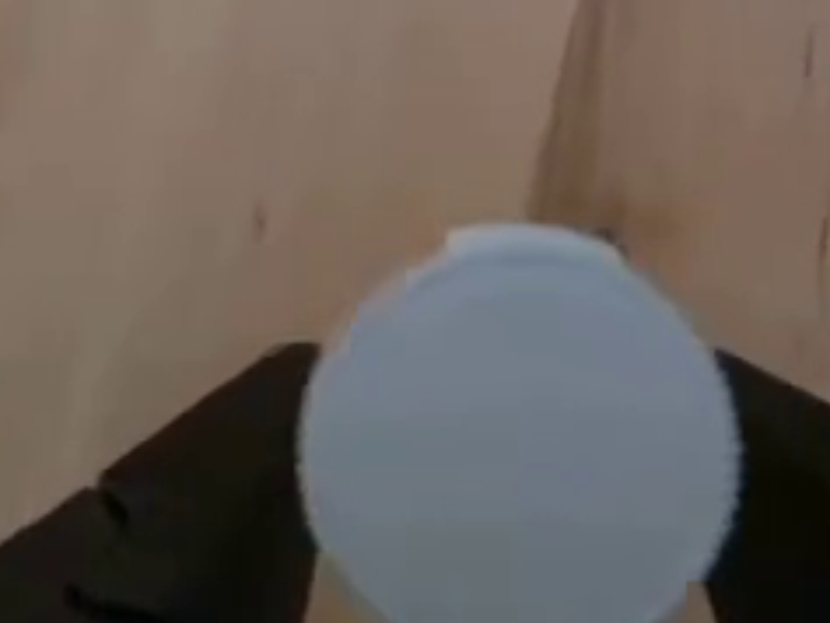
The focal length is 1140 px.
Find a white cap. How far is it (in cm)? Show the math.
Pixel: (520, 442)
Endpoints: (369, 304), (673, 608)
Size in the image = sqrt((673 - 369)^2 + (608 - 304)^2) = 430 px
Real size: about 2.7 cm
Depth = focal length * real size / size in the image = 1140 * 2.7 / 430 = 7.2 cm
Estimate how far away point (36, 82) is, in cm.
13.1
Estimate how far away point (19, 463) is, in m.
0.128
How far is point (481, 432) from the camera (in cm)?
6.7
